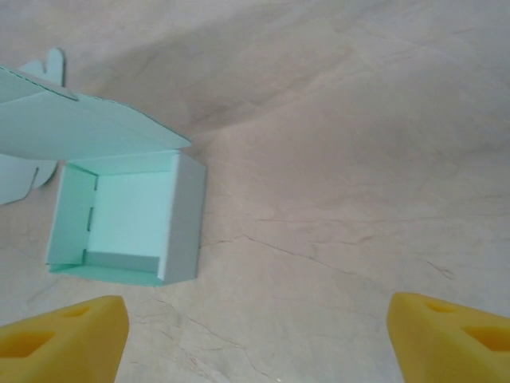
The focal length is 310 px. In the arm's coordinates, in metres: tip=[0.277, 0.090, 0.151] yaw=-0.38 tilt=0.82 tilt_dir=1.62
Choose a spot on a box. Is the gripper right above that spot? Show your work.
Box: at (120, 219)
Spot straight below the gripper: (339, 291)
Error right in the picture ≈ -0.215 m
Error up in the picture ≈ 0.068 m
Picture right, in the arm's axes = (cos(yaw), sin(yaw)) = (cos(-0.38), sin(-0.38)) = (0.929, -0.371)
Picture up, in the arm's axes = (-sin(yaw), cos(yaw)) = (0.371, 0.929)
Move = error right × picture right + error up × picture up = -0.215 × (0.929, -0.371) + 0.068 × (0.371, 0.929) = (-0.175, 0.143) m
Target = tip + move = (0.277, 0.090) + (-0.175, 0.143) = (0.102, 0.233) m
Distance to move = √((-0.175)² + 0.143²) = 0.226 m
Lined up (within 0.02 m)? 0.226 ≥ 0.02, so no
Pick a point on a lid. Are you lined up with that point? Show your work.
Lid: at (80, 128)
Spot straight below the gripper: (339, 291)
Error right in the picture ≈ -0.148 m
Error up in the picture ≈ 0.110 m
Picture right, in the arm's axes = (cos(yaw), sin(yaw)) = (cos(-0.38), sin(-0.38)) = (0.929, -0.371)
Picture up, in the arm's axes = (-sin(yaw), cos(yaw)) = (0.371, 0.929)
Move = error right × picture right + error up × picture up = -0.148 × (0.929, -0.371) + 0.110 × (0.371, 0.929) = (-0.097, 0.157) m
Target = tip + move = (0.277, 0.090) + (-0.097, 0.157) = (0.180, 0.247) m
Distance to move = √((-0.097)² + 0.157²) = 0.185 m
Lined up (within 0.02 m)? 0.185 ≥ 0.02, so no
